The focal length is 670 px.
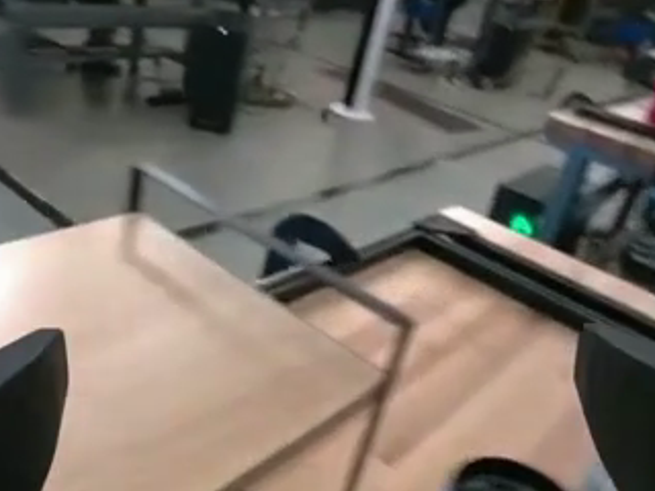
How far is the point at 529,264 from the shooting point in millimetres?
831

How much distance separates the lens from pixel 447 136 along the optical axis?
4.542 m

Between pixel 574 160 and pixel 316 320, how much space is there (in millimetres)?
1450

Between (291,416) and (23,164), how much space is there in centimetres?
285.6

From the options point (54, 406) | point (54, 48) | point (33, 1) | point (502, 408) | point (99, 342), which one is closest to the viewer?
point (54, 406)

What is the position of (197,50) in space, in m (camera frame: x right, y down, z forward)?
(-0.713, -1.066, 3.568)

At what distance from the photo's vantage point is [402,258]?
79.7cm

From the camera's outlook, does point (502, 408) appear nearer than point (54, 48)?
Yes

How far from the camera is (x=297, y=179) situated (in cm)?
334.4

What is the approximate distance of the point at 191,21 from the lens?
3.613m

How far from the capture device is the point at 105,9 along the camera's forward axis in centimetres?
338.8

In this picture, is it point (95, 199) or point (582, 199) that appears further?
point (95, 199)

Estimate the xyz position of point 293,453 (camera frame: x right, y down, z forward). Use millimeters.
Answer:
(-15, 87, 278)

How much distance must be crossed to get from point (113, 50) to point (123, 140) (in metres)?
0.773

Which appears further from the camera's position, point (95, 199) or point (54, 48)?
point (54, 48)

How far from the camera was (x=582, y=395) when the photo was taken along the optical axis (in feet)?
0.358

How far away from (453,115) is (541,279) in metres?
4.351

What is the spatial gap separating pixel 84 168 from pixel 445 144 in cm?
241.8

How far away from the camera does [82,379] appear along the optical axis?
0.899 ft

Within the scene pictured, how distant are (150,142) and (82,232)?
3133 millimetres

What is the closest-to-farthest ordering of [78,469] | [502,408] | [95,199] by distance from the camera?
[78,469] < [502,408] < [95,199]

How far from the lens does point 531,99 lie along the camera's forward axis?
17.675 feet

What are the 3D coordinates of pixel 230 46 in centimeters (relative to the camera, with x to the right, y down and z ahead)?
(-52.7, -107.2, 353.4)
